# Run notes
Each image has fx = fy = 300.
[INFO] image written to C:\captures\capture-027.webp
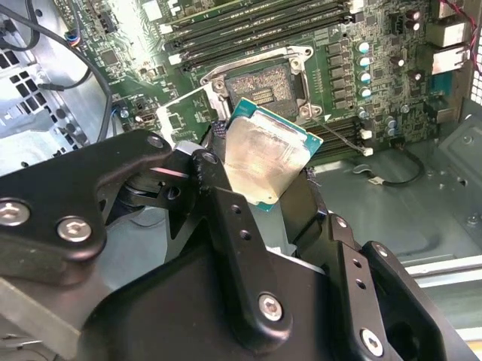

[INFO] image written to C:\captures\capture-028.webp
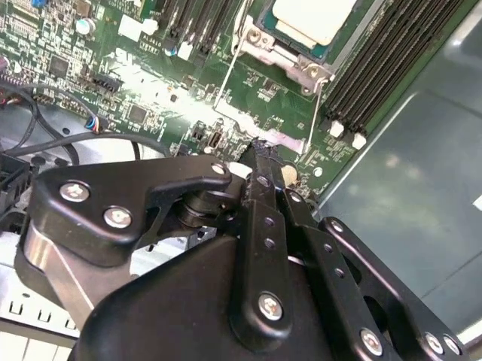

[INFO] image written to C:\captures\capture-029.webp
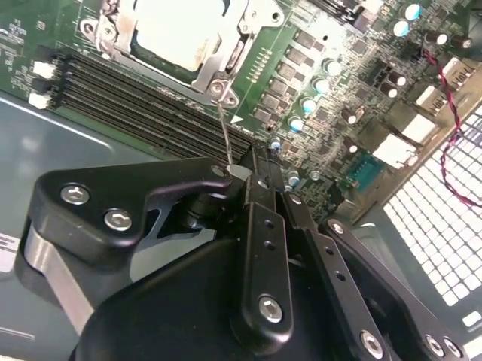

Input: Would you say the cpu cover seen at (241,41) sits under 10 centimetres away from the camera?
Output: No.
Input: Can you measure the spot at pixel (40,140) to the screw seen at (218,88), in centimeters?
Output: 12.4 centimetres.
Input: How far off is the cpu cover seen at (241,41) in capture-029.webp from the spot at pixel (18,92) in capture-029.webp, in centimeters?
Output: 14.8 centimetres.
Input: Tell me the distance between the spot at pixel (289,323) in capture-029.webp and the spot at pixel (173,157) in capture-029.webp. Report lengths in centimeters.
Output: 17.2 centimetres.
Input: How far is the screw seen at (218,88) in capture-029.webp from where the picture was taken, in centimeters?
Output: 18.7 centimetres.
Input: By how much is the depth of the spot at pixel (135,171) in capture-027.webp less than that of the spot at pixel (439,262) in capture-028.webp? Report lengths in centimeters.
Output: 5.2 centimetres.
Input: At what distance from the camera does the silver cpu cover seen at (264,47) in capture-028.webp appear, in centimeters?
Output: 19.2 centimetres.
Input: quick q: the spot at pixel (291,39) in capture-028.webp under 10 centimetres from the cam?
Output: No.
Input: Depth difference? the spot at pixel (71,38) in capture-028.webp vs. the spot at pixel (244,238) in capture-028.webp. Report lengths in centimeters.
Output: 10.9 centimetres.
